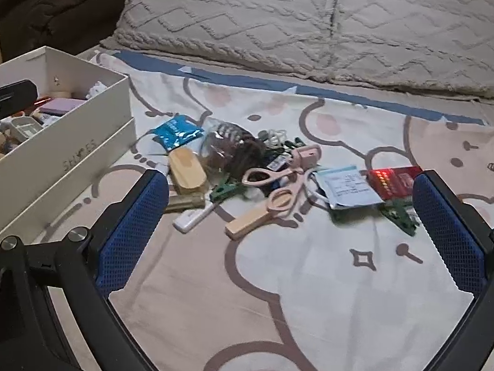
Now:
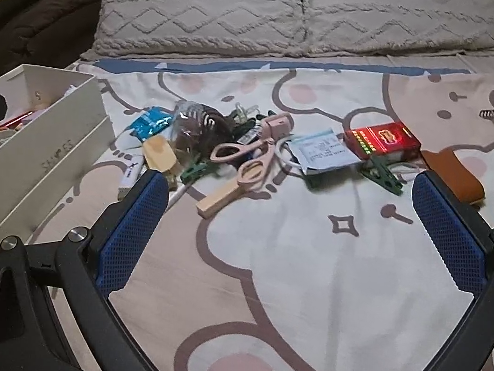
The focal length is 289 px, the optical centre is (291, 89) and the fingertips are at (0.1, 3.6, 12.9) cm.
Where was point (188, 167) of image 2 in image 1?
[218, 186]
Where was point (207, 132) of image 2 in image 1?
[240, 155]
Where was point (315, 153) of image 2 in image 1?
[341, 189]
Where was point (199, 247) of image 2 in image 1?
[227, 268]
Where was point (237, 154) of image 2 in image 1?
[267, 181]
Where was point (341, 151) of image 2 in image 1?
[365, 190]
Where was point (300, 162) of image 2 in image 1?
[327, 196]
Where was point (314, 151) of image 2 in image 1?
[341, 186]
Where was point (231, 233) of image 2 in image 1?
[260, 258]
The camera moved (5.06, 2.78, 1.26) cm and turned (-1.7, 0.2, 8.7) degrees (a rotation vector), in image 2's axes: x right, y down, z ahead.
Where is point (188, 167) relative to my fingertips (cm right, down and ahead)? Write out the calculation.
Same point in image 1: (218, 186)
Lens distortion: too large to triangulate
Depth ~ 32.2 cm
Right of the camera ~ -12.3 cm
Down from the camera ~ 9.3 cm
From the fingertips = (right, down, depth) - fingertips = (-12.3, 9.3, 32.2) - (0.1, 3.6, 12.9) = (-12.4, 5.7, 19.3) cm
Between the fingers? no
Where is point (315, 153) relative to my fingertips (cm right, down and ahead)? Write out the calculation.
Same point in image 1: (341, 189)
Lens distortion: too large to triangulate
Depth ~ 33.1 cm
Right of the camera ~ 2.8 cm
Down from the camera ~ 7.5 cm
From the fingertips = (right, down, depth) - fingertips = (2.8, 7.5, 33.1) - (0.1, 3.6, 12.9) = (2.7, 3.9, 20.2) cm
Between the fingers? no
